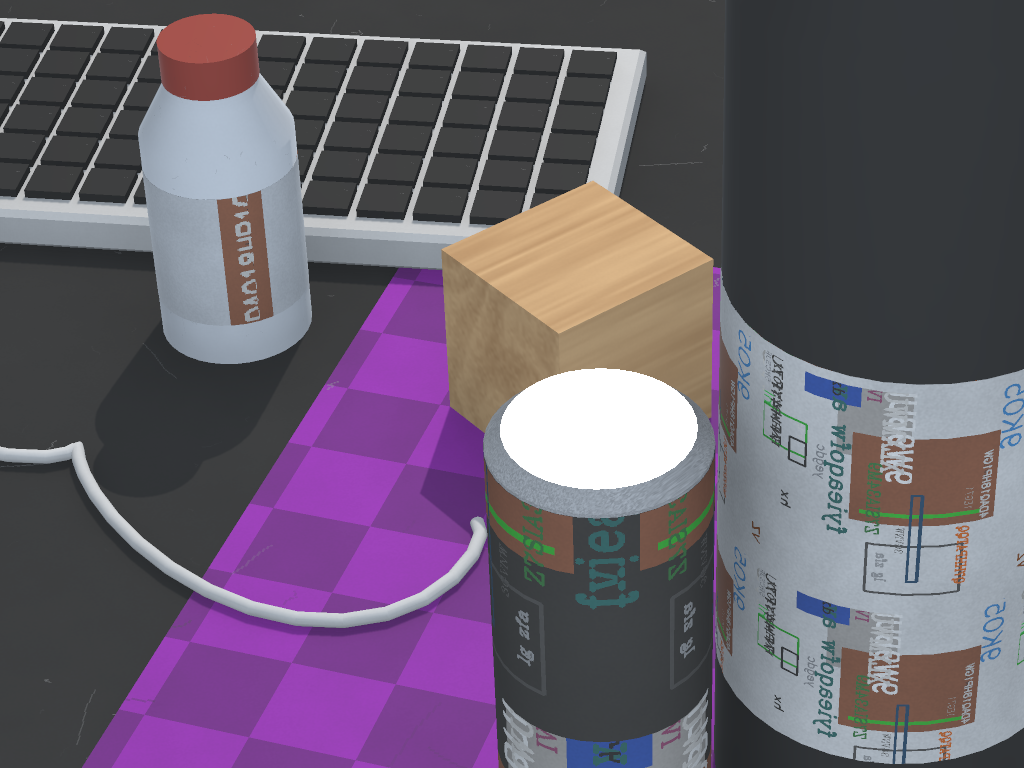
(1) does the bottle at (223, 197) sit closer to the lens than the surface at (803, 439) does
(Y/N)
Solution: N
(2) does the block at (574, 302) sit closer to the lens than the surface at (392, 113) does
(Y/N)
Solution: Y
(3) does the surface at (476, 543) sit closer to the lens than the surface at (626, 194) does
(Y/N)
Solution: Y
